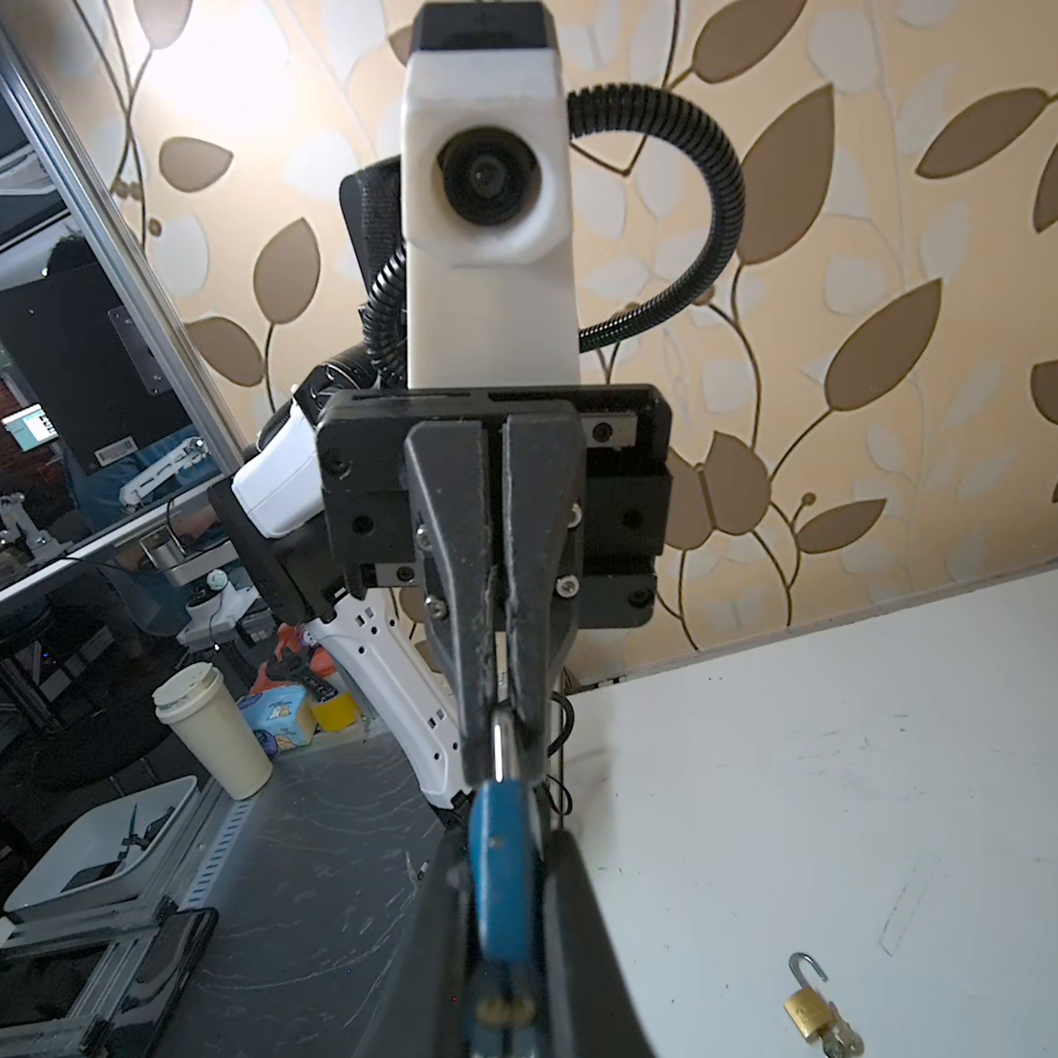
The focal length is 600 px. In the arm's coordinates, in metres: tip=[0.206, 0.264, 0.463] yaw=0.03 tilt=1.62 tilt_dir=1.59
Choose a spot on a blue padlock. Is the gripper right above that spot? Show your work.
Blue padlock: at (501, 870)
Going straight down, the gripper lands at: (502, 867)
Gap right in the picture ≈ 0.004 m
Gap up in the picture ≈ -0.008 m
Picture right, in the arm's axes = (cos(yaw), sin(yaw)) = (cos(0.03), sin(0.03)) = (1.000, 0.030)
Picture up, in the arm's axes = (-sin(yaw), cos(yaw)) = (-0.030, 1.000)
Move = gap right * picture right + gap up * picture up = 0.004 * (1.000, 0.030) + (-0.008) * (-0.030, 1.000) = (0.004, -0.008) m
Goal = tip + move = (0.206, 0.264) + (0.004, -0.008) = (0.210, 0.256) m
Distance to move = sqrt(0.004^2 + (-0.008)^2) = 0.009 m
Lined up (within 0.02 m)? 0.009 < 0.02, so yes
